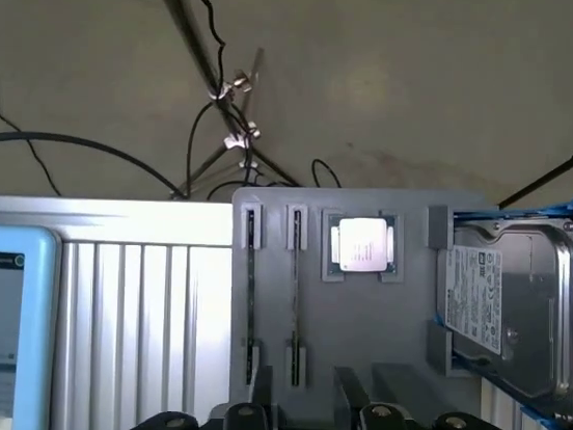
Now find how far the grey tray located at (374,324) is from the point at (264,0). [millimeters] No need to be exact. Spell it out.
One thousand one hundred forty-one millimetres
Distance, the ram located at (296,293) to the processor chip located at (362,246), in millimeters? No need to be exact. Spell it out.
Sixty-five millimetres
Estimate the true distance between the point at (275,99) and the point at (53,154). [millimeters] No need to be exact. Spell it out.
Six hundred seventy millimetres
More than 800 millimetres between the camera and the ram located at (296,293)?
No
Check whether the distance from the camera to the processor chip located at (362,246) exceeds 200 millimetres.
Yes
From the camera, how far is the grey tray located at (374,324), in millimeters? No need to be exact. Spell it out.
Three hundred thirty-six millimetres
Depth to the point at (275,99), please. [millimeters] No need to be exact. Spell it out.
One thousand one hundred ninety-seven millimetres
